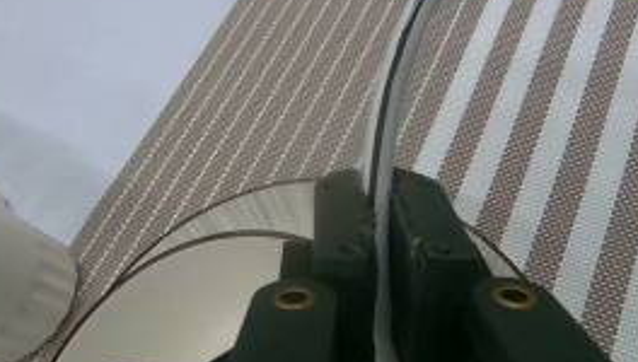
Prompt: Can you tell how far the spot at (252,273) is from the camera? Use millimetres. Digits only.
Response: 154

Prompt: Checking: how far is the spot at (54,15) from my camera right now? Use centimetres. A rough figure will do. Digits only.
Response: 39

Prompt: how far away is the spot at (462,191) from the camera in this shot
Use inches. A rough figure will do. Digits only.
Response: 9

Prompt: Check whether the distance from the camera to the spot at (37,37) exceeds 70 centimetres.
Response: No.

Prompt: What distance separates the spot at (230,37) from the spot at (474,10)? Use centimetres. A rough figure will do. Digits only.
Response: 14

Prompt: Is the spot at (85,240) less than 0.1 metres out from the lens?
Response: No.

